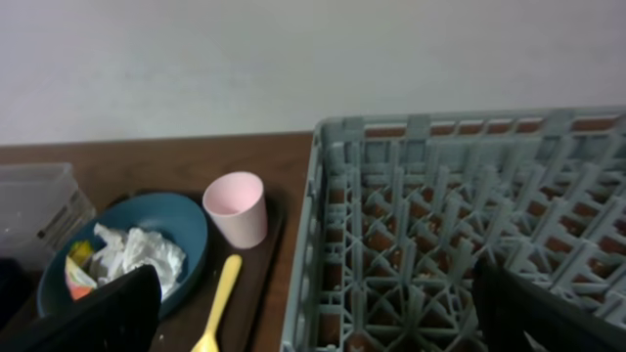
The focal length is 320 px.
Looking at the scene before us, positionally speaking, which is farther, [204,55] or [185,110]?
[185,110]

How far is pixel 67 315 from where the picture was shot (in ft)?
0.21

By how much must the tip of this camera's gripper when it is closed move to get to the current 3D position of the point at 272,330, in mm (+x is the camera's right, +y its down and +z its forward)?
(-41, 138, 256)

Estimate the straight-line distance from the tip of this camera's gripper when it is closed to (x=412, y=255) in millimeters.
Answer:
250

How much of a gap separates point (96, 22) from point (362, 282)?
58.7cm

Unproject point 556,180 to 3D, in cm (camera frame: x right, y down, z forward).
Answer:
(34.1, 0.8, 43.5)

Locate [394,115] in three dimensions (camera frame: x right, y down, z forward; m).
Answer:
(0.123, -0.085, 0.460)

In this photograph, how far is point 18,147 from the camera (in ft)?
2.39

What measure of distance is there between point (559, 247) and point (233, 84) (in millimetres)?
541

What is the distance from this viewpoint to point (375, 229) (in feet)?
1.38

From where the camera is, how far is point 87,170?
2.050 feet

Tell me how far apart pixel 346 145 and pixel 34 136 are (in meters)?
0.71

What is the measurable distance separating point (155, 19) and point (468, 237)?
1.882ft

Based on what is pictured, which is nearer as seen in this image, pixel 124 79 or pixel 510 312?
pixel 510 312

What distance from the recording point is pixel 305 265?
0.32 meters

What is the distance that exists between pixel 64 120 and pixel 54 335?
0.79 m

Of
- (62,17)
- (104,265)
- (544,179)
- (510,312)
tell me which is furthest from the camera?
(62,17)

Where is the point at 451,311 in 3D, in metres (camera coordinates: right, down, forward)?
(0.148, 0.143, 0.328)

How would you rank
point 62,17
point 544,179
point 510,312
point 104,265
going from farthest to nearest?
point 62,17 → point 544,179 → point 104,265 → point 510,312

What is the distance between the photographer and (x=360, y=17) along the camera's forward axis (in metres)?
0.48

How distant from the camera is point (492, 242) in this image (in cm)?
37.6

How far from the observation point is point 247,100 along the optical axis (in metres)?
0.60

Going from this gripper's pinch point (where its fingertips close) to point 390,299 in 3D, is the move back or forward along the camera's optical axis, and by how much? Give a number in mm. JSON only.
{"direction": "forward", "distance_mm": 258}

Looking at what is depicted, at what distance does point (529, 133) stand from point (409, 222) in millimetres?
214

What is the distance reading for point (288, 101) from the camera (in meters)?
0.59

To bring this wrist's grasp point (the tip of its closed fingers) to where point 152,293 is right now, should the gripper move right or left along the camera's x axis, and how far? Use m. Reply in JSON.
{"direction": "left", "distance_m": 0.046}

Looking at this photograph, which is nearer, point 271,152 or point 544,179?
point 544,179
